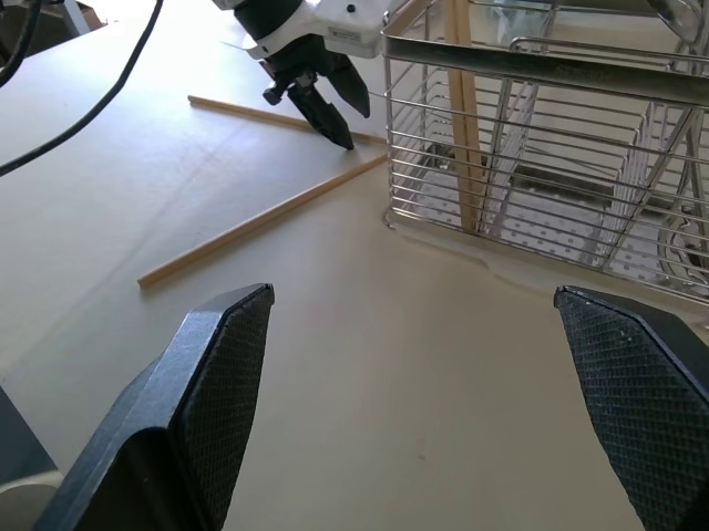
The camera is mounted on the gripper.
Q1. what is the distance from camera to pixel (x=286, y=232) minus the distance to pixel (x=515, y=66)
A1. approx. 0.152 m

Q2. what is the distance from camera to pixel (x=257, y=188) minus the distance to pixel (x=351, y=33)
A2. approx. 0.065 m

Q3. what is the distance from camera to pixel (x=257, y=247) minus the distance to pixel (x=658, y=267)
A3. approx. 0.056 m

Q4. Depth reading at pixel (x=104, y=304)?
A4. approx. 0.301 m

